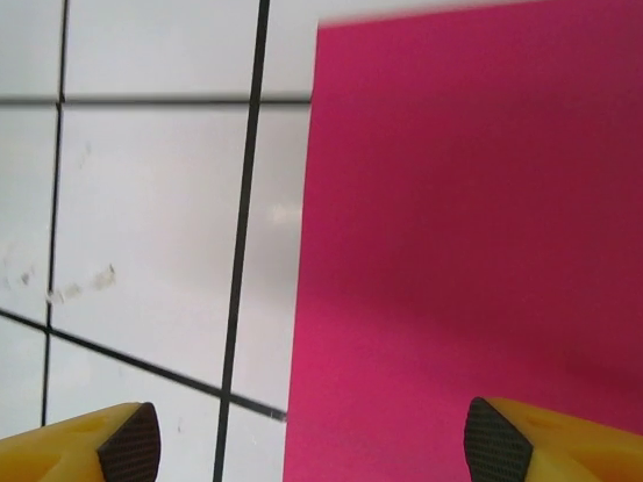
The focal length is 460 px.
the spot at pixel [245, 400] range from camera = 6.1 in
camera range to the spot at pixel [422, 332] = 5.0 in
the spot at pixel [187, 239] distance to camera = 6.4 in
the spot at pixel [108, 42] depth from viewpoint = 7.0 in
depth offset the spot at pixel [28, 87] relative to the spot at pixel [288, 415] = 2.1 in
